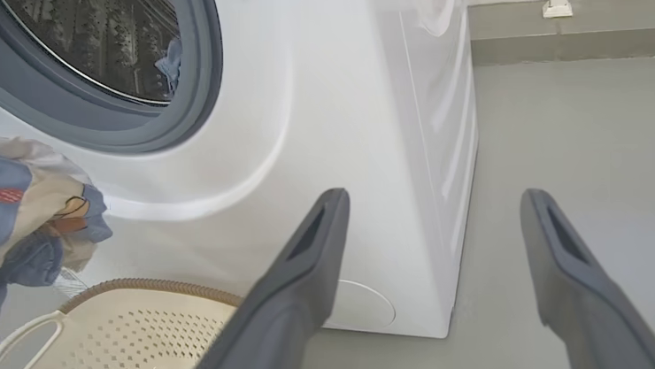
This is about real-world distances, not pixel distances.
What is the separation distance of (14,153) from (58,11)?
1.249ft

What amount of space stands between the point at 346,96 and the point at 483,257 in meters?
0.371

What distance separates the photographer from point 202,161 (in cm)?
43.9

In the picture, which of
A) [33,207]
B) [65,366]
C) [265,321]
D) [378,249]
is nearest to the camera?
[265,321]

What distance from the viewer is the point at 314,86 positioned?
1.015 feet

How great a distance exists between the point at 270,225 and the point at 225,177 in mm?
62

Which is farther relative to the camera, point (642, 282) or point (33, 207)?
point (642, 282)

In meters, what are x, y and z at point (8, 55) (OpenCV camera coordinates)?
(-0.319, -0.132, 0.485)

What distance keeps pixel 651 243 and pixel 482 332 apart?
0.252 metres

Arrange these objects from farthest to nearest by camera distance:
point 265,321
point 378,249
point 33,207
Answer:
point 378,249
point 33,207
point 265,321

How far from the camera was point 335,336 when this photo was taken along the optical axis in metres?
0.568

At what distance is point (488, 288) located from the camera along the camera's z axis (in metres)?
0.540

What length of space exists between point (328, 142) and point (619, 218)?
0.455 metres

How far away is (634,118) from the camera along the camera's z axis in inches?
26.51

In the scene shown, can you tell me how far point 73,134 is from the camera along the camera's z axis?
18.76 inches

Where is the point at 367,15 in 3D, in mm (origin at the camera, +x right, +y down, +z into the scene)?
(23, -104, 258)

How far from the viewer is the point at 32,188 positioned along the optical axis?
1.018 feet

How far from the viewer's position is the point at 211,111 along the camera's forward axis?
0.393m

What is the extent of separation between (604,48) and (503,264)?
1.966ft

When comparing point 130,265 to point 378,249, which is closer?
point 378,249

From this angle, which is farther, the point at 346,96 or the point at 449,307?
the point at 449,307

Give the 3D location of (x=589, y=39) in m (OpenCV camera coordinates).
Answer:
(0.558, -0.309, 0.820)

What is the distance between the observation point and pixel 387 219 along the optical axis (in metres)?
0.382
